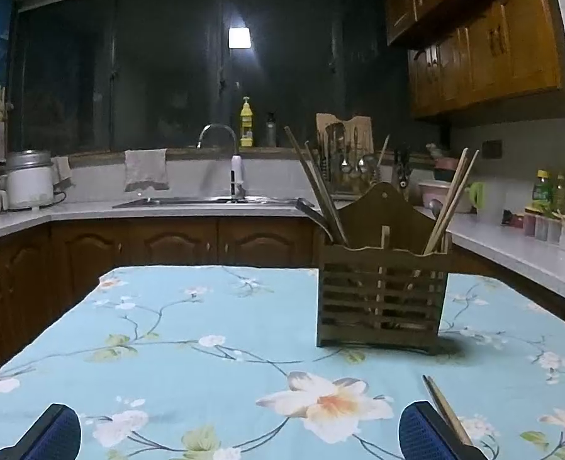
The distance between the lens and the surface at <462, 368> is 0.37 metres.
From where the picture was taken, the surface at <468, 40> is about 1.32 metres away.
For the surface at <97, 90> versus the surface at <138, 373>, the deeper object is the surface at <97, 90>.
